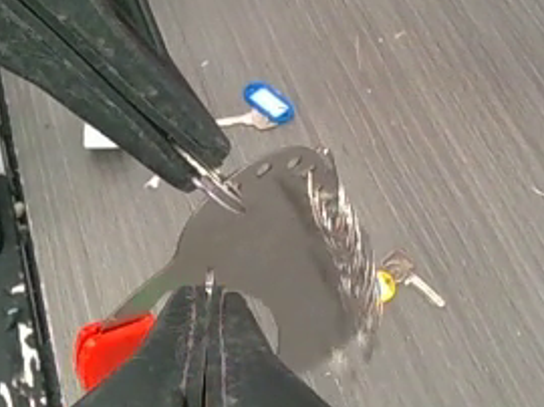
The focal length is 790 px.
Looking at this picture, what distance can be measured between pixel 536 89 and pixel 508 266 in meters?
0.164

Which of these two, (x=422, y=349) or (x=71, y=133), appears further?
(x=71, y=133)

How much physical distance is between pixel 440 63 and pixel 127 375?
59.9 centimetres

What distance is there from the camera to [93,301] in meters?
0.550

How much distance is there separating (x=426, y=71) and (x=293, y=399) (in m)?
0.593

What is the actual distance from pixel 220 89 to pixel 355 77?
0.363 ft

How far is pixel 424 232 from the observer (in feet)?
1.895

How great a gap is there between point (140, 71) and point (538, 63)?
0.567m

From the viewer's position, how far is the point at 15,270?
0.563 meters

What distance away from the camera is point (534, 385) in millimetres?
519

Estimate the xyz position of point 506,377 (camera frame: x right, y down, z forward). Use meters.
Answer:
(0.151, 0.113, 0.521)

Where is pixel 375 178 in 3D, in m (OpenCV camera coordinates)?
(0.077, -0.019, 0.602)

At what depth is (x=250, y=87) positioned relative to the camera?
643 mm

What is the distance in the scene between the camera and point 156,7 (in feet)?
2.290

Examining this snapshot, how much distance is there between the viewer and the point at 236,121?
631 millimetres

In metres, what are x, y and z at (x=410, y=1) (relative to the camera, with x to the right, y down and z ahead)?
(0.119, -0.176, 0.697)

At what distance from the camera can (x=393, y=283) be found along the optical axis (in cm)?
55.5

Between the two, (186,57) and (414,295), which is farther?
(186,57)

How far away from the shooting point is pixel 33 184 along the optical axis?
0.603m

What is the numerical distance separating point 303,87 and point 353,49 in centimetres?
5.9

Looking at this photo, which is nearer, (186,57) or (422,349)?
(422,349)
